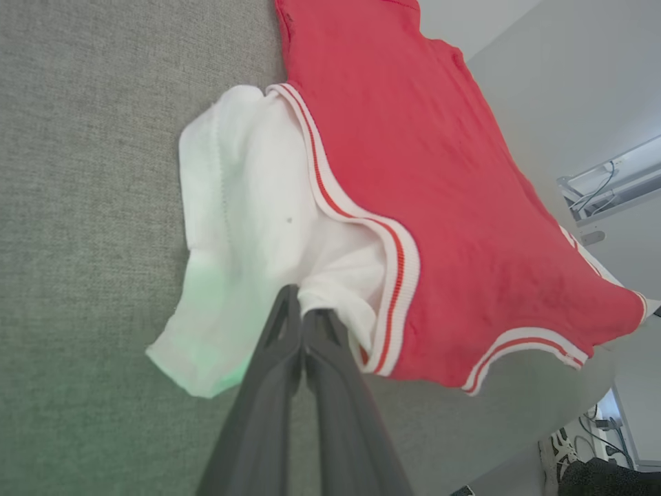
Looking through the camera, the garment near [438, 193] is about 237 mm away.
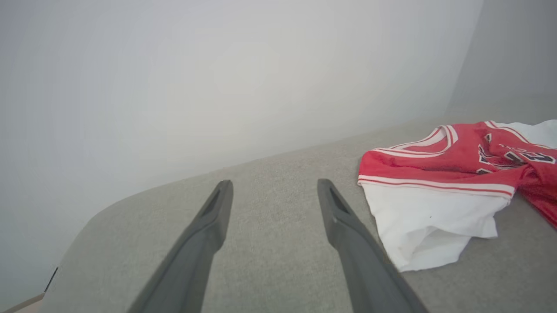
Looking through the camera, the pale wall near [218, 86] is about 458 mm away.
